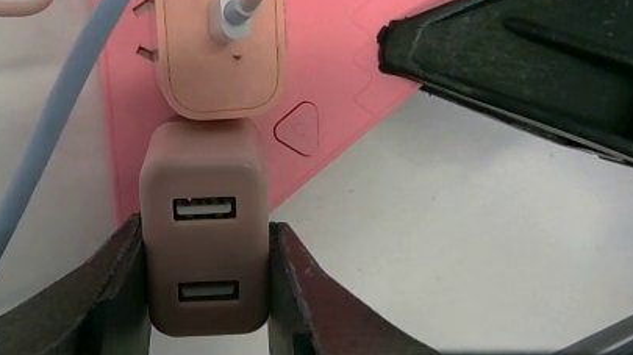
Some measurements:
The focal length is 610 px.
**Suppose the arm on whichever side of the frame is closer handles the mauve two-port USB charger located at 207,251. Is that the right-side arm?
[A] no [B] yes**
A

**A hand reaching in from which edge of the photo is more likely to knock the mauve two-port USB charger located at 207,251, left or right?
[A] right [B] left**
B

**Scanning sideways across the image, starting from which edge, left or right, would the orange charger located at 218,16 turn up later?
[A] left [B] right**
B

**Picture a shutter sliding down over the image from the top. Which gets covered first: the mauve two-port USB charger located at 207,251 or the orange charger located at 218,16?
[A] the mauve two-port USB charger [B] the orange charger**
B

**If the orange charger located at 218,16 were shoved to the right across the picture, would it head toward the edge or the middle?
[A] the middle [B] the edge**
A

